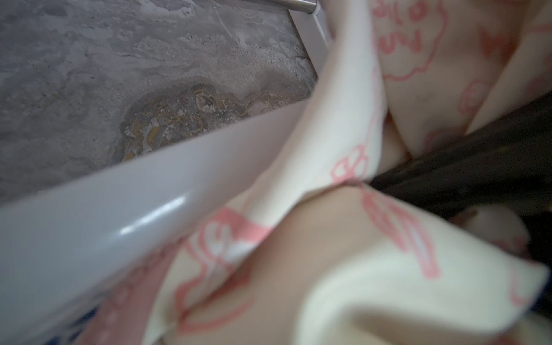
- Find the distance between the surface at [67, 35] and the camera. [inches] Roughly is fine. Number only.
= 4
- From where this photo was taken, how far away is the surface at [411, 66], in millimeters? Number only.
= 68
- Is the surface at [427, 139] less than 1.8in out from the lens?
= No.
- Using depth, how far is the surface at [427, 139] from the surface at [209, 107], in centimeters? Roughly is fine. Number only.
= 14
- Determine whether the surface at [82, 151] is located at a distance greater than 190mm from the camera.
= No.
